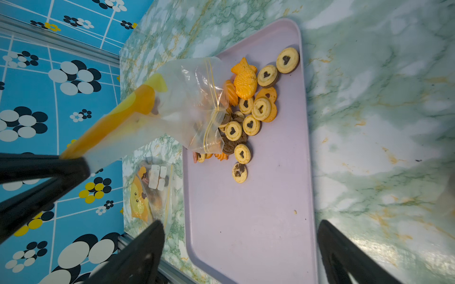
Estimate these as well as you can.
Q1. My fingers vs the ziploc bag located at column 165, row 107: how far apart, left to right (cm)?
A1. 8.8 to the left

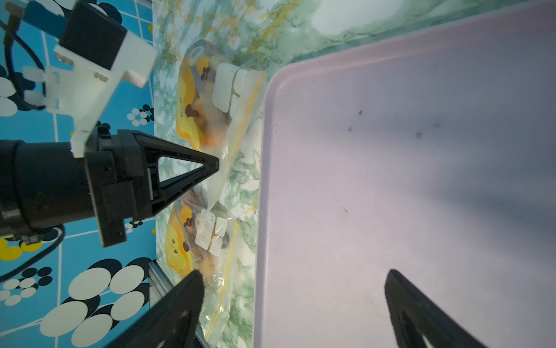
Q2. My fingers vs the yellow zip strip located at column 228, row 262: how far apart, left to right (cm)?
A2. 9.0 to the left

